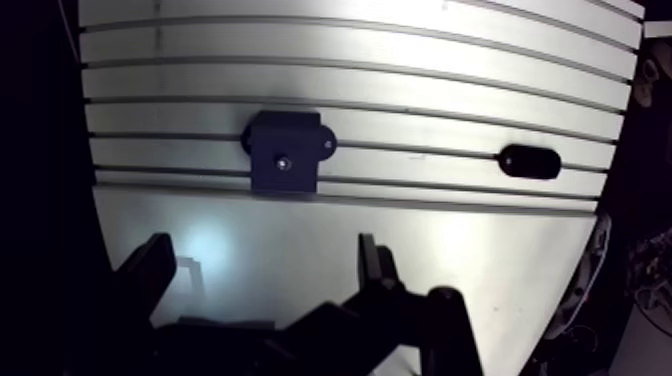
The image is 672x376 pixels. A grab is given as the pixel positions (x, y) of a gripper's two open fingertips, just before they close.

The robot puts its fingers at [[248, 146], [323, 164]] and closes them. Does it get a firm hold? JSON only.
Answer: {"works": true}

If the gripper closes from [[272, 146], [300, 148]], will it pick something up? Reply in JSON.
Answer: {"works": false, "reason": "too_narrow"}

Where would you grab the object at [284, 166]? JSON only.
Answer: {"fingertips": [[247, 150], [325, 152]]}

